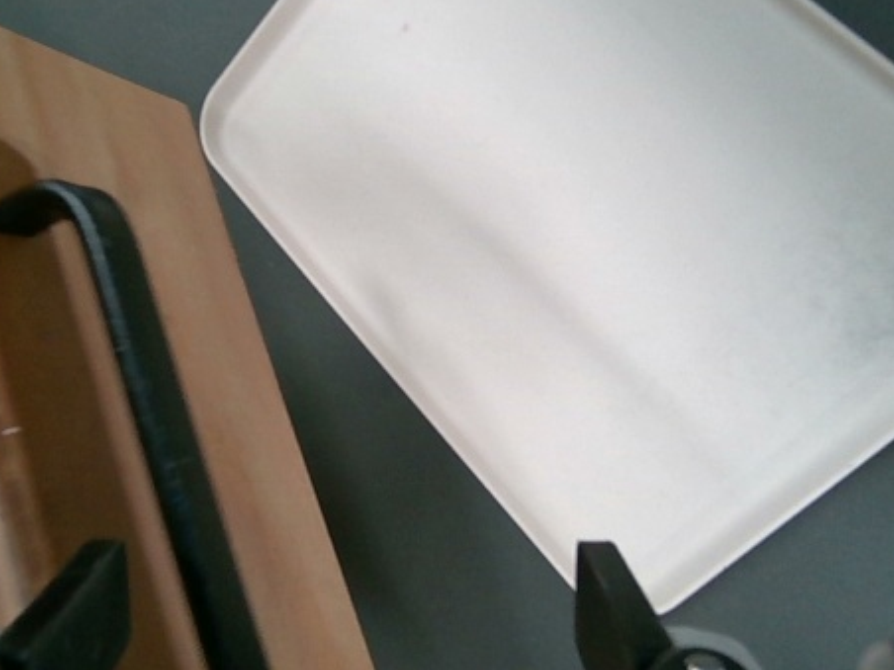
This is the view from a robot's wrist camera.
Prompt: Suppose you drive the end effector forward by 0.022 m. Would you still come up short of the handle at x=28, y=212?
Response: Yes.

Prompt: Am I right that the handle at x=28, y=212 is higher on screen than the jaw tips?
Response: Yes.

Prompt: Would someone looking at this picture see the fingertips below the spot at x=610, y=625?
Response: No.

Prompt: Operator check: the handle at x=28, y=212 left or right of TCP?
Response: Easy: left.

